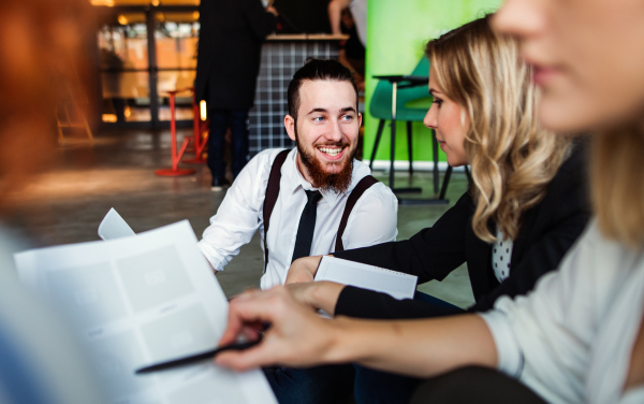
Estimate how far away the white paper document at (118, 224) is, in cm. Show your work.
Edge pixels: (110, 208), (134, 235)
True size ≈ 5.9 cm
Size in pixels = √((134 - 110)² + (235 - 208)²) = 36 px
Focal length ≈ 490 px
Depth = focal length · true size / size in pixels = 490 · 5.9 / 36 = 80.3 cm
